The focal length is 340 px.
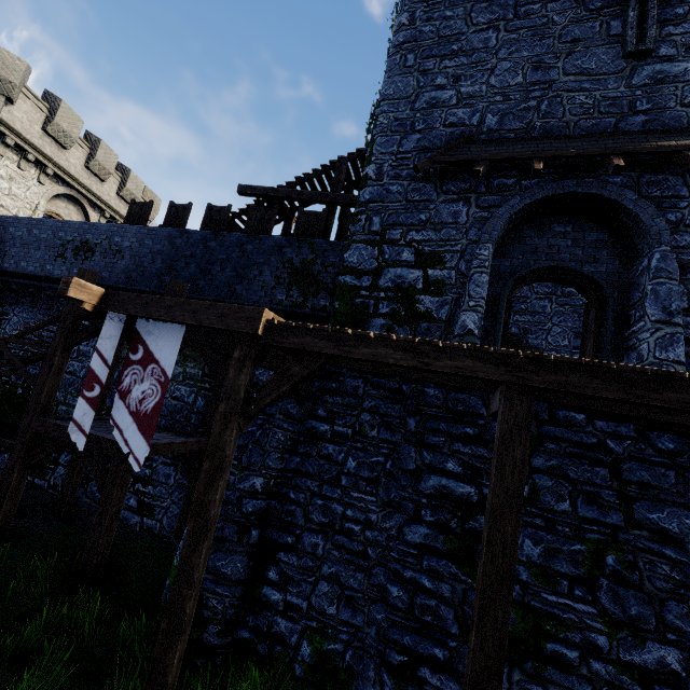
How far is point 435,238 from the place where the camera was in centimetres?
803

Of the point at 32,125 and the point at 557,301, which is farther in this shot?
the point at 32,125

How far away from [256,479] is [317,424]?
1594mm

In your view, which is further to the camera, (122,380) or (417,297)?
(417,297)

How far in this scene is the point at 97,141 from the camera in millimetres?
19422

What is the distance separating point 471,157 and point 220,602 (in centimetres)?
1001

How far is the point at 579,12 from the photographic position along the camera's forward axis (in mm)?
8188

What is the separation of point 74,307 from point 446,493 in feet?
33.3

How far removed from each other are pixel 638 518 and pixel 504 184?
269 inches

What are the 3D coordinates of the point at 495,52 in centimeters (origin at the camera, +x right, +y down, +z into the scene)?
(378, -735, 866)

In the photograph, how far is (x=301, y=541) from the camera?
641 centimetres

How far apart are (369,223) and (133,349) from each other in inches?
236

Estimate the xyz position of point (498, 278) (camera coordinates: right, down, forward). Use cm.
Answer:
(363, -157, 816)

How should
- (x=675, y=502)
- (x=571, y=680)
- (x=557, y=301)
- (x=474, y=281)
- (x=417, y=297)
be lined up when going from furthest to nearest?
(x=557, y=301), (x=417, y=297), (x=474, y=281), (x=675, y=502), (x=571, y=680)

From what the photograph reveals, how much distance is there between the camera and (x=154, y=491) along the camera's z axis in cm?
1141

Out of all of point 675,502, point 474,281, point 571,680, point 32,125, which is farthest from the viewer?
point 32,125

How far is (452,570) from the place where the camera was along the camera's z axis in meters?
5.68

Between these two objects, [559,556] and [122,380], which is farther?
[122,380]

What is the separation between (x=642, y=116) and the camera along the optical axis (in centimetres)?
720

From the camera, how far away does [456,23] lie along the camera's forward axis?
9.25 m

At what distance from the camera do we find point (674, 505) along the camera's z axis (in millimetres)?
5379

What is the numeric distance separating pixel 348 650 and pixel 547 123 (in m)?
11.2

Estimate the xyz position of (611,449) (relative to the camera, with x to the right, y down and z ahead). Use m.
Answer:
(4.47, 1.74, 5.78)
